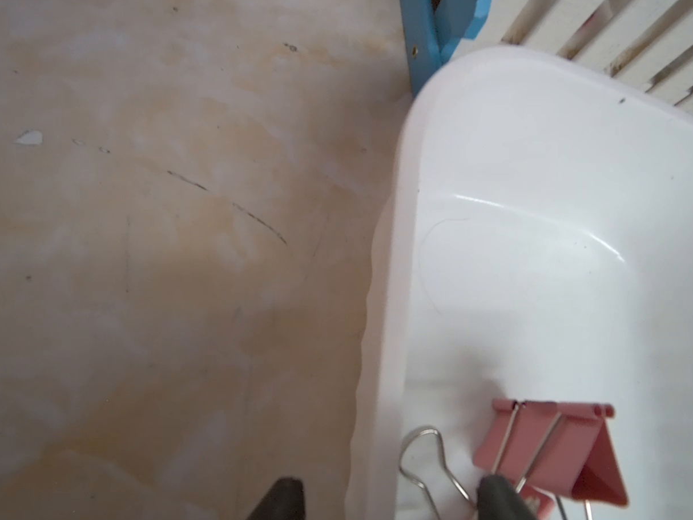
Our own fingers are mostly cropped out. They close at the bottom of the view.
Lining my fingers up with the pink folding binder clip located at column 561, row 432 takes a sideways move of 5.4 cm right.
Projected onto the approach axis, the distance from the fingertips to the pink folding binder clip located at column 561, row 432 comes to 2.3 cm.
